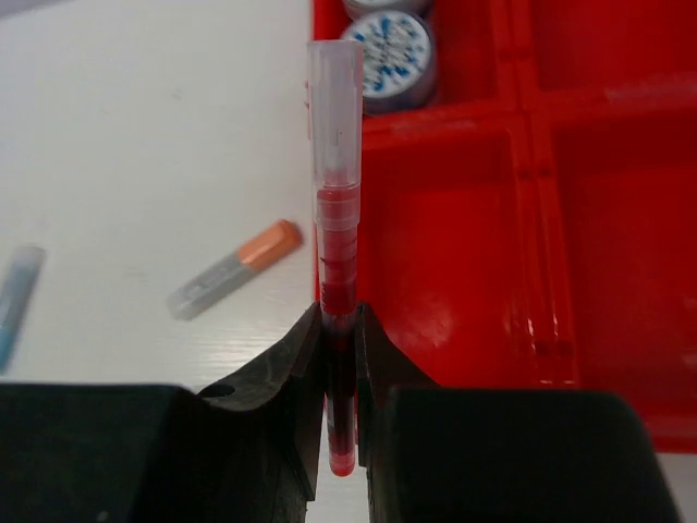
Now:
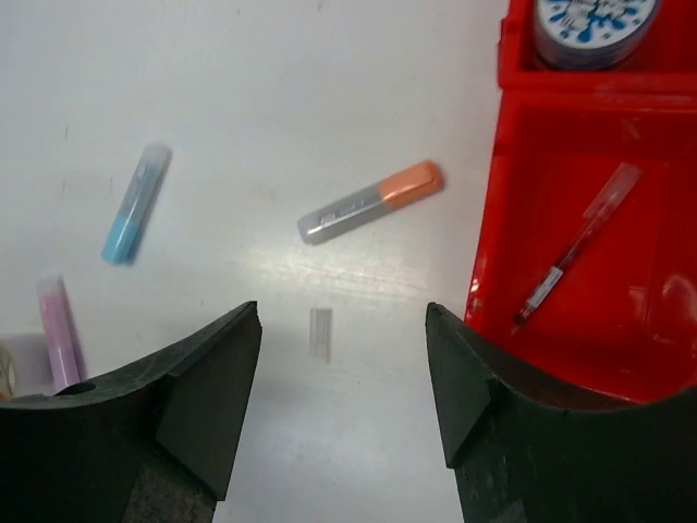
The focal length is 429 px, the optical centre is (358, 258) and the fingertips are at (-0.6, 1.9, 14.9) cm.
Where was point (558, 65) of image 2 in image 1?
[368, 114]
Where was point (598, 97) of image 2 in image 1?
[397, 135]
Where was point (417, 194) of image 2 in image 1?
[277, 253]
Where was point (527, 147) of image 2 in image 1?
[362, 192]
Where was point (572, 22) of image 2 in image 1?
[366, 76]
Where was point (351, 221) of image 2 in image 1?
[218, 291]
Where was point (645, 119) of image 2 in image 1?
[442, 147]
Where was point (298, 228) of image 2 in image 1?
[168, 306]
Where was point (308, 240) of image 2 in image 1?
[180, 316]
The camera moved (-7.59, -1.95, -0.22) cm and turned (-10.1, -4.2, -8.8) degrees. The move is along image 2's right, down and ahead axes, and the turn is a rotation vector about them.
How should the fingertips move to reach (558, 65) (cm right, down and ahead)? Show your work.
Same point in image 1: (368, 114)
Lens distortion: small
Corrected for the turn = (368, 114) rotated by (10.1, 4.2, 8.8) degrees = (432, 29)
Shift in x = 432 - 558 = -126 px
Pixels from centre = 432 - 358 = 74 px
Depth = (focal length × move right - pixels from centre × move ahead) / shift = (429 × (-7.59) - 74 × (-0.22)) / (-126) = (-3256.11 - (-16.28)) / (-126) = -3239.83 / (-126) = 25.7 cm
Right of the camera ≈ 12.2 cm
Down from the camera ≈ -11.7 cm
Offset = (right, down, depth) - fingertips = (12.2, -11.7, 25.7) - (-0.6, 1.9, 14.9) = (12.8, -13.6, 10.8) cm
If I closed now, would that point be between the fingertips? no
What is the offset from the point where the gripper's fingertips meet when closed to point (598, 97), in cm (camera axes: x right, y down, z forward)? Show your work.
Same point in image 1: (397, 135)
Lens distortion: small
Corrected for the turn = (397, 135) rotated by (10.1, 4.2, 8.8) degrees = (459, 57)
Shift in x = 459 - 598 = -139 px
Pixels from centre = 459 - 358 = 101 px
Depth = (focal length × move right - pixels from centre × move ahead) / shift = (429 × (-7.59) - 101 × (-0.22)) / (-139) = (-3256.11 - (-22.22)) / (-139) = -3233.89 / (-139) = 23.3 cm
Right of the camera ≈ 13.2 cm
Down from the camera ≈ -8.9 cm
Offset = (right, down, depth) - fingertips = (13.2, -8.9, 23.3) - (-0.6, 1.9, 14.9) = (13.8, -10.8, 8.4) cm
If I closed now, would that point be between the fingertips? no
